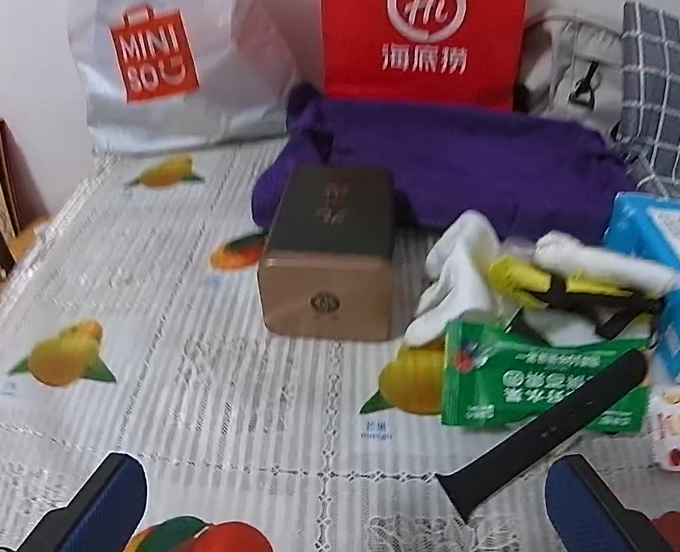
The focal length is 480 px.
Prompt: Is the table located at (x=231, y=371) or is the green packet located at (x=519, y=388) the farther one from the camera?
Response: the table

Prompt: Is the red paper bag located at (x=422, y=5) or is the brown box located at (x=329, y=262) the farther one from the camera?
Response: the red paper bag

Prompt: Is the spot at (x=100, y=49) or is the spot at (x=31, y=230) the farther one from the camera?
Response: the spot at (x=31, y=230)

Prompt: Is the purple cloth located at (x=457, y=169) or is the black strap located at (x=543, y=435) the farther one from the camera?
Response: the purple cloth

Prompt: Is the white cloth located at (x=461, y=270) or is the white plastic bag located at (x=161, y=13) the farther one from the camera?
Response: the white plastic bag

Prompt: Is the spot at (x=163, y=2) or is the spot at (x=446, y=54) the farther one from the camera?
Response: the spot at (x=446, y=54)

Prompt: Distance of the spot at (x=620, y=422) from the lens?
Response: 22.7 centimetres

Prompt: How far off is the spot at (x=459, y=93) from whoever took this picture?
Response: 52.4 centimetres

